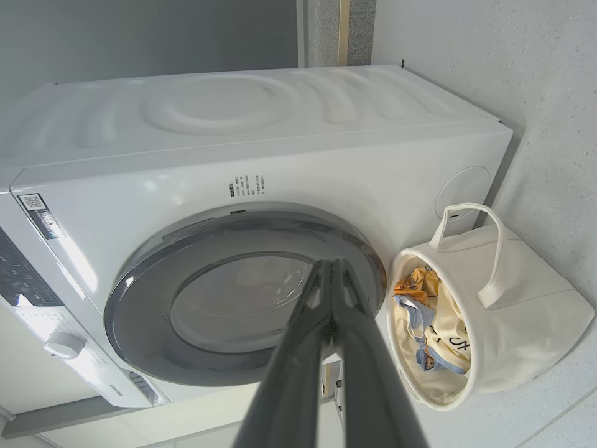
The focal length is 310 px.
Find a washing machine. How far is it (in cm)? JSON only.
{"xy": [148, 203], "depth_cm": 39.9}
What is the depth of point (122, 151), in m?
0.386
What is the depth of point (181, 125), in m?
0.450
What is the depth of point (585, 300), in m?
0.448
